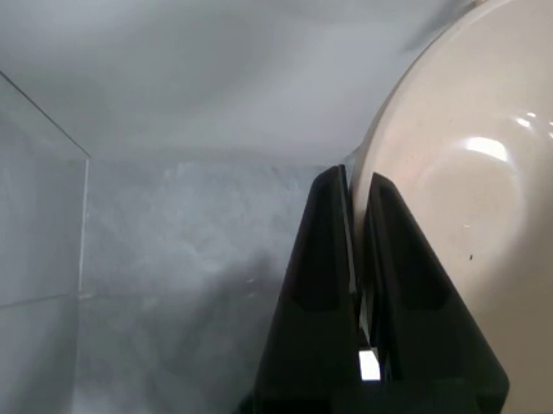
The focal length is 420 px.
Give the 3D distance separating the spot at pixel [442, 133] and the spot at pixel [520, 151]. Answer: ~1.5 inches
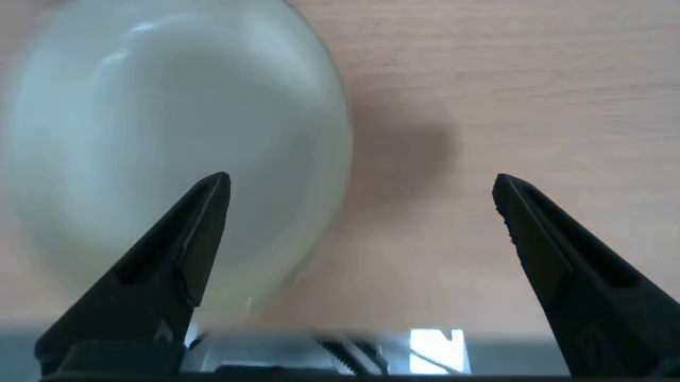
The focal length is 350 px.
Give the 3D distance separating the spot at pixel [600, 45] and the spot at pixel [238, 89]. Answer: ~7.4 inches
